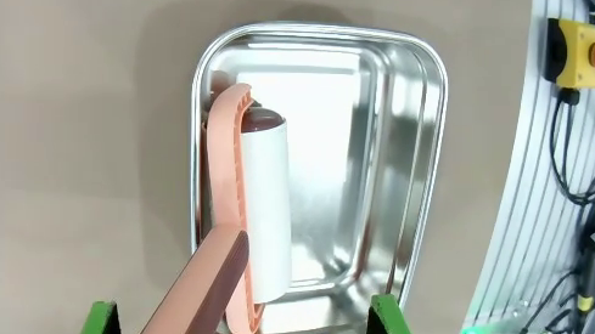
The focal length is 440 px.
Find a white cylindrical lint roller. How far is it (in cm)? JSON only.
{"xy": [264, 129], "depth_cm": 20.2}
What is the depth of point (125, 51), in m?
0.22
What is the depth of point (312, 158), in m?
0.26
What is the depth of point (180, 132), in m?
0.24
